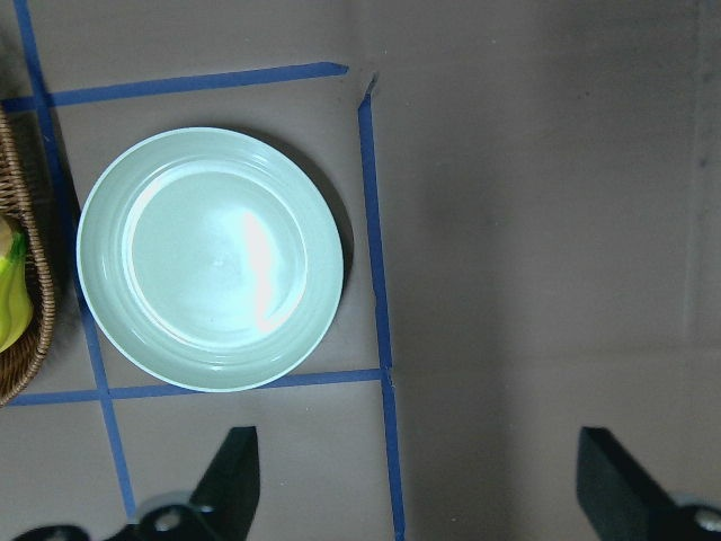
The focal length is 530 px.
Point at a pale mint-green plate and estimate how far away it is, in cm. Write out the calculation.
Location: (211, 258)
Edge pixels: (77, 259), (341, 259)
Size in the image = 341 - 77 = 264 px
Physical size: about 19.7 cm
Distance from the camera = focal length * physical size / size in the image = 530 * 19.7 / 264 = 39.5 cm
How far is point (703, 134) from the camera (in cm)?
38.2
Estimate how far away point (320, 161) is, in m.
0.396
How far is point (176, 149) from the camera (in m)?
0.380
